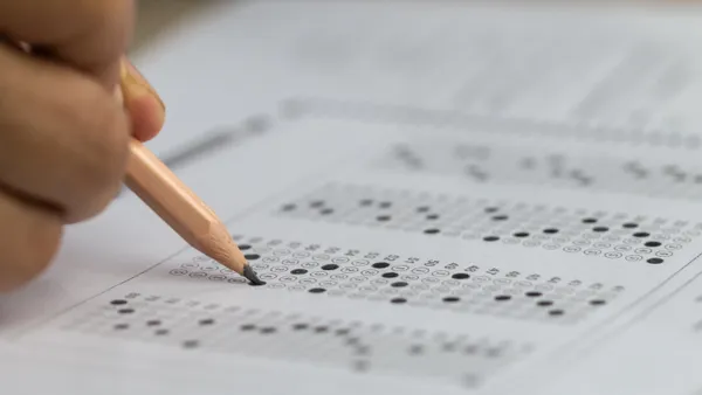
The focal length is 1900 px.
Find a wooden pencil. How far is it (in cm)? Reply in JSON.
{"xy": [181, 205], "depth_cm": 35.3}
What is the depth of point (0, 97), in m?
0.320
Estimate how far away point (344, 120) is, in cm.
46.8
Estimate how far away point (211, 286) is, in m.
0.357
